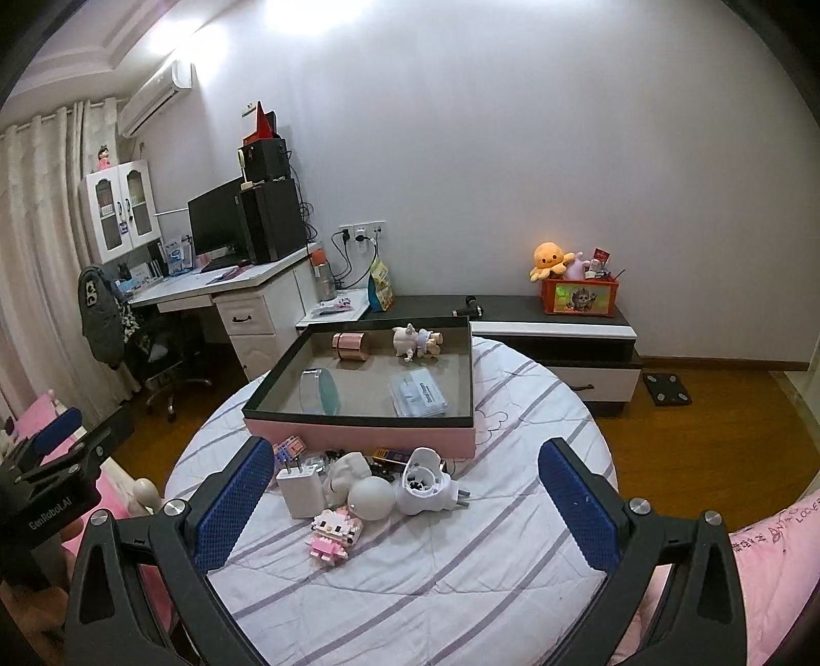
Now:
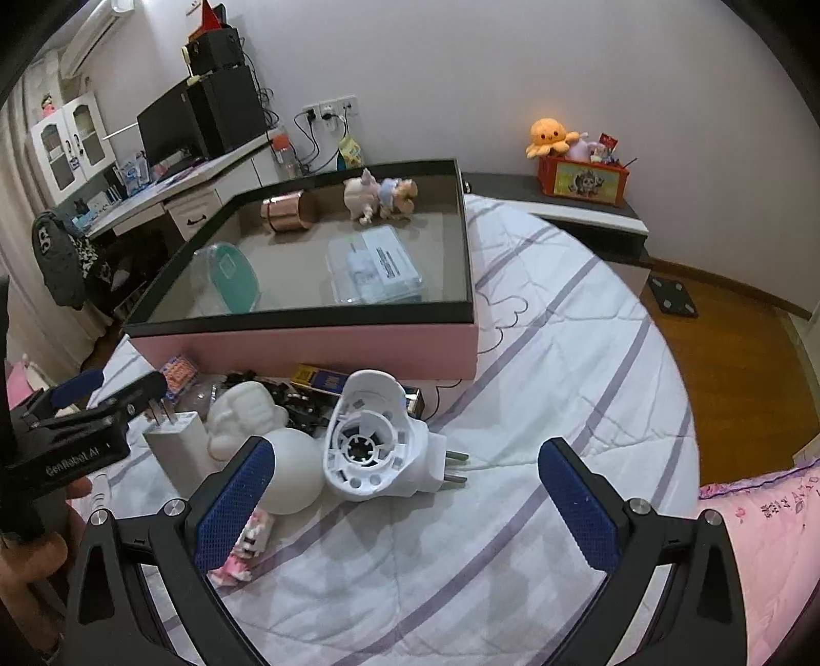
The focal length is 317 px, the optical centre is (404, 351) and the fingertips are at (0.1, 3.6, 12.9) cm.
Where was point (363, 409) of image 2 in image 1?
[419, 466]
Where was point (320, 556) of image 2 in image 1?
[390, 544]
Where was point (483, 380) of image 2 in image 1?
[478, 458]
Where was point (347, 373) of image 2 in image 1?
[407, 451]
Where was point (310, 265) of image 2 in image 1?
[373, 388]
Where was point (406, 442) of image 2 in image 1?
[439, 482]
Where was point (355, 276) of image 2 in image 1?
[406, 399]
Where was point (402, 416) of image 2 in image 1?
[438, 470]
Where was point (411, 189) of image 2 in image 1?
[439, 339]
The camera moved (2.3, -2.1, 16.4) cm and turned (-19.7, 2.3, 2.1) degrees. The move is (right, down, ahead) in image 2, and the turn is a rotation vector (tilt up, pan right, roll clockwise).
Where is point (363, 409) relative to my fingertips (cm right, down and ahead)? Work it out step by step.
Same point in image 1: (419, 466)
Lens distortion: too large to triangulate
Depth by eye ≈ 13.9 cm
Right of the camera = (x − centre x) × depth / focal length = (363 − 404) × 13.9 / 317 = -1.8 cm
Down from the camera = (y − centre y) × depth / focal length = (409 − 351) × 13.9 / 317 = 2.5 cm
Offset = (right, down, depth) − fingertips = (-1.8, 2.5, 13.9) − (0.1, 3.6, 12.9) = (-1.9, -1.1, 1.0) cm
Is that point where the fingertips would close? maybe
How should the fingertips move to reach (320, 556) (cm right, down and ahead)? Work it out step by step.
Same point in image 1: (390, 544)
Lens distortion: significant, but it mostly cancels in the depth
Corrected for the turn = (390, 544) rotated by (19.7, -2.3, -2.1) degrees = (384, 417)
Parallax in y = 417 − 556 = -139 px
Pixels from centre = 417 − 351 = 66 px
Depth = (focal length × move down − pixels from centre × move ahead) / parallax = (317 × (-2.1) − 66 × 16.4) / (-139) = (-665.7 − 1082.4) / (-139) = -1748.1 / (-139) = 12.6 cm
Right of the camera ≈ -4.0 cm
Down from the camera ≈ 9.9 cm
Offset = (right, down, depth) − fingertips = (-4.0, 9.9, 12.6) − (0.1, 3.6, 12.9) = (-4.1, 6.3, -0.3) cm
Is that point where the fingertips would close? no
